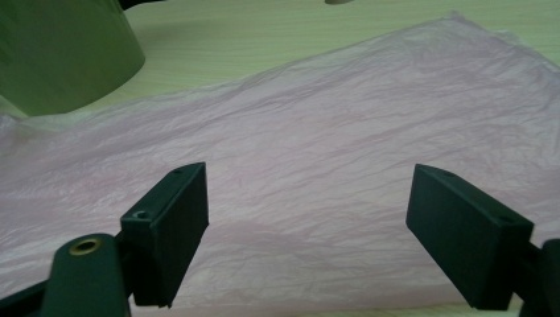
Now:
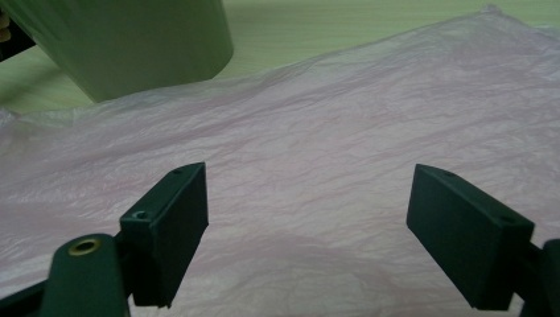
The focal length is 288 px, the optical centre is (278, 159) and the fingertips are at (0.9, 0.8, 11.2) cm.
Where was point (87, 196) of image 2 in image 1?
[76, 192]
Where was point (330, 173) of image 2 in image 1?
[293, 169]
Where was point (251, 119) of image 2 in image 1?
[225, 120]
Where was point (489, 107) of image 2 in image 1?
[439, 106]
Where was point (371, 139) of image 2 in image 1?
[331, 137]
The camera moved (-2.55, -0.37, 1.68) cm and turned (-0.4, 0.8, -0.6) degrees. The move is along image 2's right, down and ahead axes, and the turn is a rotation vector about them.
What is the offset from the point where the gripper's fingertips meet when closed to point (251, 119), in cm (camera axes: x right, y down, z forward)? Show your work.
Match in image 1: (225, 120)
Lens distortion: small
With the camera's turn undone = (225, 120) rotated by (0.4, -0.8, 0.6) degrees = (221, 117)
Parallax in x = 221 − 251 = -30 px
Pixels from centre = 221 − 278 = -57 px
Depth = (focal length × move right − pixels from centre × move ahead) / parallax = (288 × (-2.55) − (-57) × 1.68) / (-30) = (-734.4 − (-95.76)) / (-30) = -638.64 / (-30) = 21.3 cm
Right of the camera = (x − centre x) × depth / focal length = (251 − 278) × 21.3 / 288 = -2.0 cm
Down from the camera = (y − centre y) × depth / focal length = (119 − 159) × 21.3 / 288 = -3.0 cm
From the fingertips = (right, down, depth) − fingertips = (-2.0, -3.0, 21.3) − (0.9, 0.8, 11.2) = (-2.9, -3.8, 10.1) cm
Is that point where the fingertips would close? no
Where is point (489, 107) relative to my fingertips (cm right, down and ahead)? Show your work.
Match in image 1: (439, 106)
Lens distortion: small
With the camera's turn undone = (439, 106) rotated by (0.4, -0.8, 0.6) degrees = (435, 106)
Parallax in x = 435 − 489 = -54 px
Pixels from centre = 435 − 278 = 157 px
Depth = (focal length × move right − pixels from centre × move ahead) / parallax = (288 × (-2.55) − 157 × 1.68) / (-54) = (-734.4 − 263.76) / (-54) = -998.16 / (-54) = 18.5 cm
Right of the camera ≈ 13.7 cm
Down from the camera ≈ -3.4 cm
From the fingertips = (right, down, depth) − fingertips = (13.7, -3.4, 18.5) − (0.9, 0.8, 11.2) = (12.8, -4.2, 7.3) cm
Is that point where the fingertips would close? no
